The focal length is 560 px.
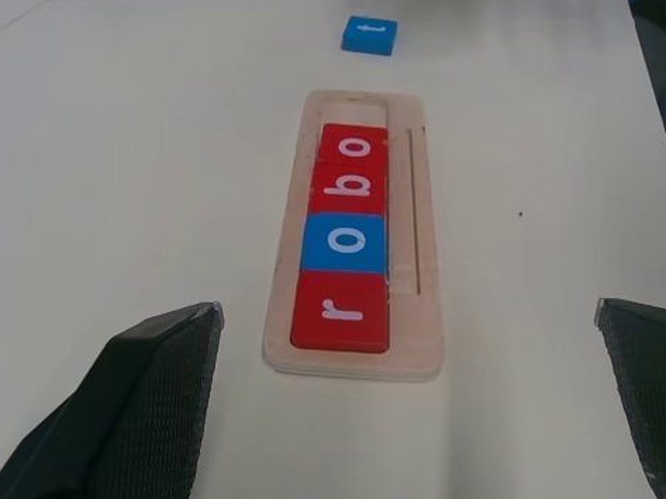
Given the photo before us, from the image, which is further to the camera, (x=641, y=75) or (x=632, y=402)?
(x=641, y=75)

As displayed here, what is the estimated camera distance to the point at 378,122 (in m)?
0.312

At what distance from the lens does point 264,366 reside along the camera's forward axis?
0.210m

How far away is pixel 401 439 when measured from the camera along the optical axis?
188 mm

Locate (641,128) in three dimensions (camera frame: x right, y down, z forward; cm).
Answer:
(18.6, -7.3, 32.3)

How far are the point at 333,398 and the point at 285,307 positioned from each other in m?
0.041

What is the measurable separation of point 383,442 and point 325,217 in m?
0.100

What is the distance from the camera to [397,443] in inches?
7.36

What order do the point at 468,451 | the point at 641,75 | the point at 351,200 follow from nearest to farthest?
the point at 468,451
the point at 351,200
the point at 641,75

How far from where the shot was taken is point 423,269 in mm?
235

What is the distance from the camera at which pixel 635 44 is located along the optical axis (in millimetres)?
410

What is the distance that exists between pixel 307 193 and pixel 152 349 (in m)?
0.198

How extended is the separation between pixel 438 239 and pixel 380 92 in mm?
130

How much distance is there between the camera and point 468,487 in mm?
176

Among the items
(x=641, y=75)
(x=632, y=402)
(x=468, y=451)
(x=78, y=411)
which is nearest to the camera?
(x=78, y=411)

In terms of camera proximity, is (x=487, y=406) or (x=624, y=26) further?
(x=624, y=26)

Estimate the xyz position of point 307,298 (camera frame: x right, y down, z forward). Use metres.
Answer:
(-0.009, 0.018, 0.213)

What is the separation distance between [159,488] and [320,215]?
0.586ft

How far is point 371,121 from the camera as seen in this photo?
0.313 metres

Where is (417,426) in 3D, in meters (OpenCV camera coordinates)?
(0.030, 0.062, 0.191)

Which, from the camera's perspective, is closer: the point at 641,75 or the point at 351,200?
the point at 351,200

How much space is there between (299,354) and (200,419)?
0.378ft

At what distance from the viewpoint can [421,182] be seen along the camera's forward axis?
0.910 ft
